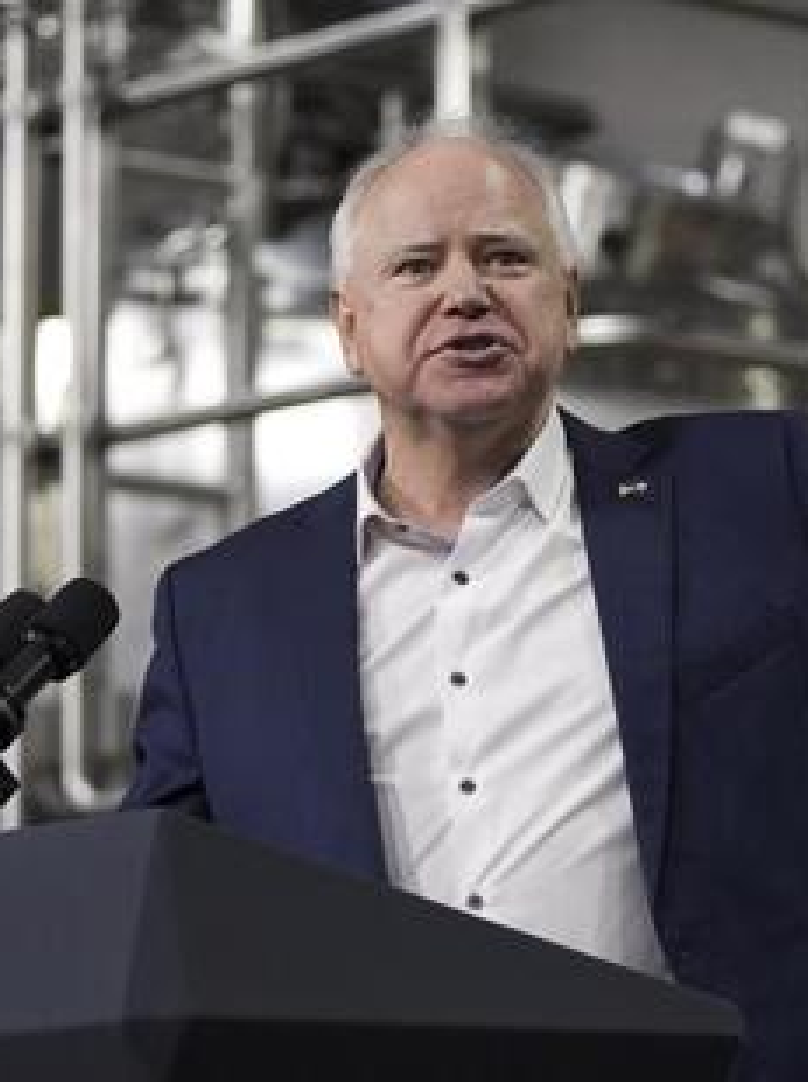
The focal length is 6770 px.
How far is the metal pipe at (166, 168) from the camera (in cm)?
1601.8
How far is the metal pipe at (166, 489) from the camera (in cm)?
1508.6
